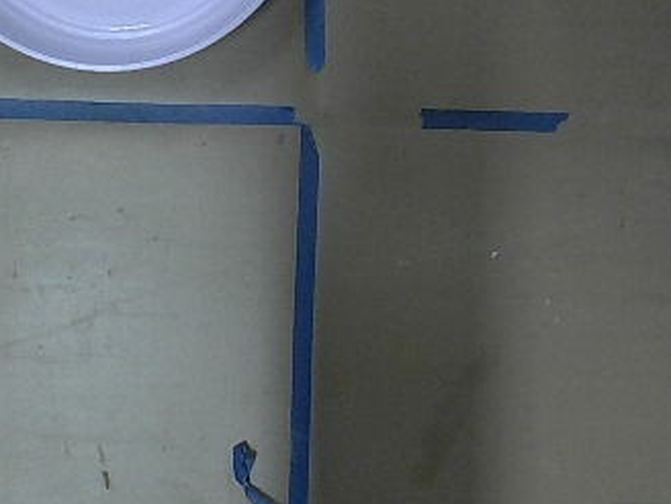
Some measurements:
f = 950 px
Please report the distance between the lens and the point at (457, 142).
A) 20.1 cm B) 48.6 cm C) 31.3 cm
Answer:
B)
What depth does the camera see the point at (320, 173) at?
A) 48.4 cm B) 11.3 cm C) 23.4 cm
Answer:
A)
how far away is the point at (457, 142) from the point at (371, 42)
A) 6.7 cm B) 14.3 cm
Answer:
A)
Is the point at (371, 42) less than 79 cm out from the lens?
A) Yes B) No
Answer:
A)
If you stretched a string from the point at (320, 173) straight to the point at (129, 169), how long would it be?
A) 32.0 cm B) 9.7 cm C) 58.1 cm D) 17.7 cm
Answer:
B)
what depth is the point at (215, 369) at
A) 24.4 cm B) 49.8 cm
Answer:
B)
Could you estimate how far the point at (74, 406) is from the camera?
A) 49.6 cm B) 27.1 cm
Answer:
A)
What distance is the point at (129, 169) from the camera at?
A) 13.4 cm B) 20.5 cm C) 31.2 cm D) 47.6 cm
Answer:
D)
